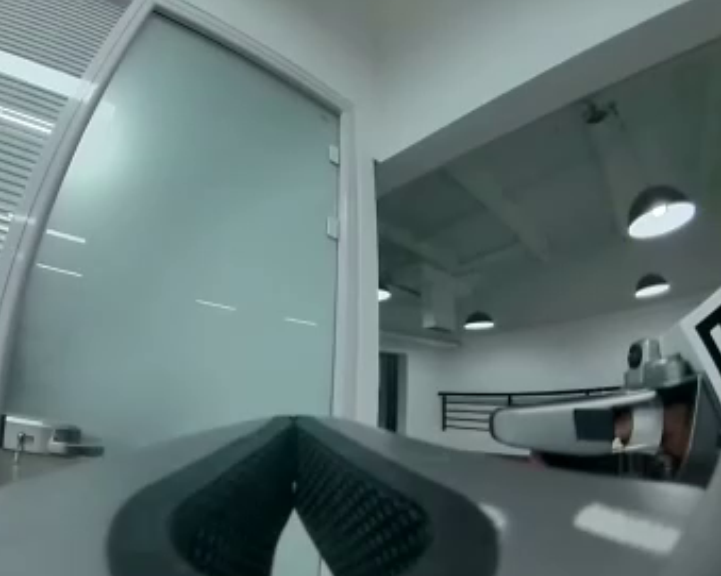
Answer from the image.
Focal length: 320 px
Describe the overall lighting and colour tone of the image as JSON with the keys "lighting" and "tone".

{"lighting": "indoor artificial light", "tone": "cool, slightly greenish grey"}

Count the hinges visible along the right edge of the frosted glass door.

Two hinges

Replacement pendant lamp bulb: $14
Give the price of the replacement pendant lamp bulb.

$14

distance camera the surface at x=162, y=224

about 67.1 centimeters

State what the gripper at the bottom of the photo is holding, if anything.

Nothing visible

